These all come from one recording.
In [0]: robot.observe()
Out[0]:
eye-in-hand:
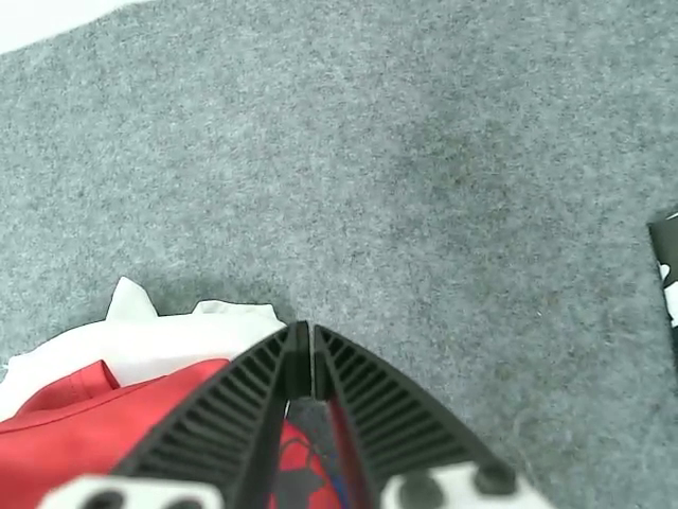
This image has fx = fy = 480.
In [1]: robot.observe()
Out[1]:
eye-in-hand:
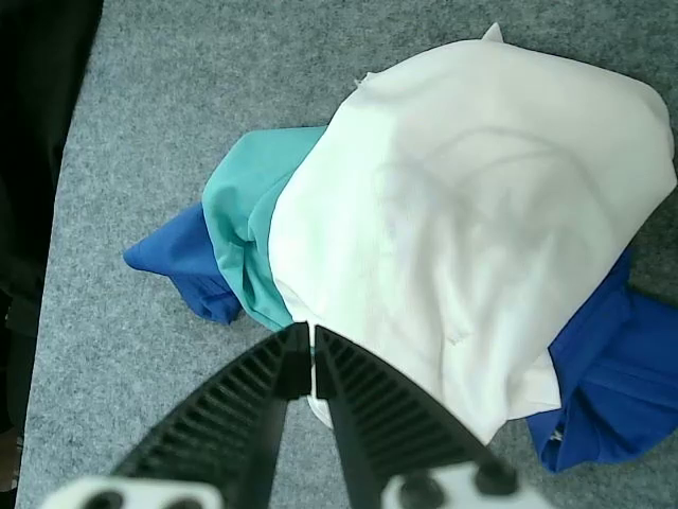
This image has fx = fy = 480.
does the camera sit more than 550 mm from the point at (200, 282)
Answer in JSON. {"answer": false}
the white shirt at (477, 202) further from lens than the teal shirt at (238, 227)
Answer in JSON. {"answer": false}
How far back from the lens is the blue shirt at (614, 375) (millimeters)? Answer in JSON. {"answer_mm": 248}
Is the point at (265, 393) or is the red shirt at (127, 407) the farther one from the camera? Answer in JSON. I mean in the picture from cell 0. {"answer": "red shirt at (127, 407)"}
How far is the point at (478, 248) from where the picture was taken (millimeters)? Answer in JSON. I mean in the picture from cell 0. {"answer_mm": 298}
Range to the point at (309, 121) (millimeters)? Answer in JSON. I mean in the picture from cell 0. {"answer_mm": 324}
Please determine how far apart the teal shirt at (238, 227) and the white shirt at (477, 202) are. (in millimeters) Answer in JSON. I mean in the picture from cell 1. {"answer_mm": 141}
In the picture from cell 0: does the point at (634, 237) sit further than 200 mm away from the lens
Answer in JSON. {"answer": true}
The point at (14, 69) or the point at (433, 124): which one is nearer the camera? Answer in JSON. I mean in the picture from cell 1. {"answer": "point at (433, 124)"}
